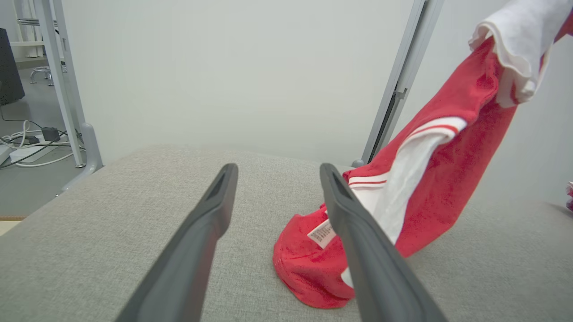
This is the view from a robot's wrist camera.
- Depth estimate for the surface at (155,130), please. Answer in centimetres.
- 77.8 centimetres.
